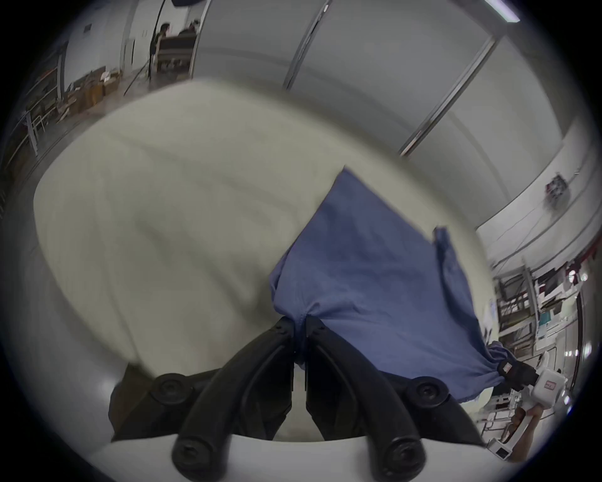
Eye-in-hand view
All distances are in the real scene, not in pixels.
1. Find the distance between the spot at (430, 256) and the spot at (343, 169).
33.2 centimeters
2. Find the distance between the spot at (434, 222) and the spot at (393, 223).
28.7 centimeters
3. Find the distance between the spot at (229, 131) and the spot at (362, 245).
39.2 centimeters
4. Tell me the distance from the viewpoint to the spot at (430, 256).
40.1 centimeters
5. Depth of the spot at (229, 131) from the viewer?
35.5 centimeters
6. Between the spot at (434, 222) and the spot at (362, 245), what's closest to the camera?
The spot at (362, 245)
7. How do the spot at (393, 223) and the spot at (420, 330) compare, which is closer to the camera?
The spot at (420, 330)
8. For this image, determine the depth of the spot at (343, 169).
42.5 centimeters
